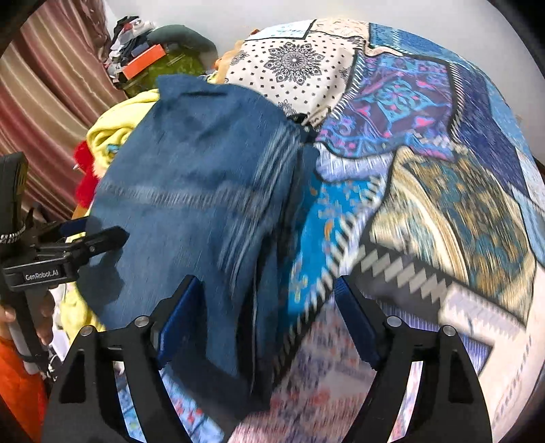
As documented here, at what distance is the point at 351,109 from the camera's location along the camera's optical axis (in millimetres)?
228

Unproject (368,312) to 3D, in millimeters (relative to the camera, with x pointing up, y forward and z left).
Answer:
(-36, 75, -43)

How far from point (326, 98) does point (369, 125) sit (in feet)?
0.352

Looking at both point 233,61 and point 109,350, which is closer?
point 109,350

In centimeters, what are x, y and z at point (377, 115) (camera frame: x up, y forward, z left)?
(13.3, 20.4, -13.5)

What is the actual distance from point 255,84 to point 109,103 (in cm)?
138.6

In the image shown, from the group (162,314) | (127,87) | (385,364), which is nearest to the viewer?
(385,364)

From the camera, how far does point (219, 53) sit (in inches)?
43.07

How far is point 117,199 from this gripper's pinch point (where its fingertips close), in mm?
141

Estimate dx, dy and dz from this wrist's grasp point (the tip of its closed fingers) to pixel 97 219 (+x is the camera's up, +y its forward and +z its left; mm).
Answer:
(41, 9, 146)

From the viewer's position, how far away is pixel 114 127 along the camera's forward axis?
26.9 cm

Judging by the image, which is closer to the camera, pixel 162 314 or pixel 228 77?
pixel 162 314

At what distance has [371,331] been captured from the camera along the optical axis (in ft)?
0.216

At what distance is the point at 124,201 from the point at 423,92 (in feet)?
1.202

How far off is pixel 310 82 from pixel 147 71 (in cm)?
120.1

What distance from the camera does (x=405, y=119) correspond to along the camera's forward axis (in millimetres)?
173

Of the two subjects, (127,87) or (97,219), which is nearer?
(97,219)

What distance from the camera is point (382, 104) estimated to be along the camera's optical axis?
0.206 m

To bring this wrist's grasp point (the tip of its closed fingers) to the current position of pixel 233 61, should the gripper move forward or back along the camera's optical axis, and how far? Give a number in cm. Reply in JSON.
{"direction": "forward", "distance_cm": 16.3}

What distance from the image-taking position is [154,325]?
0.066 meters

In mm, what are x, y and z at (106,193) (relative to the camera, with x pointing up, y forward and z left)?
(28, 146, 141)

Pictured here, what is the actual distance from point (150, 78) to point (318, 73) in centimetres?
123.3

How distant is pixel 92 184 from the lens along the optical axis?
359mm

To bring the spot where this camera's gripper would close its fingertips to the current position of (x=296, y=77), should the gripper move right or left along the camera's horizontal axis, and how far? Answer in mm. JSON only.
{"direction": "right", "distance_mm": 51}

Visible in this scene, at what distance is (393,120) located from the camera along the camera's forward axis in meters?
0.184

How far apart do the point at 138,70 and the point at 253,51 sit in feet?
3.544

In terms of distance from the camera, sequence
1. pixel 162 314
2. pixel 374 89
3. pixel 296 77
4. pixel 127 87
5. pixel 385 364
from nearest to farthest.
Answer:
1. pixel 385 364
2. pixel 162 314
3. pixel 374 89
4. pixel 296 77
5. pixel 127 87
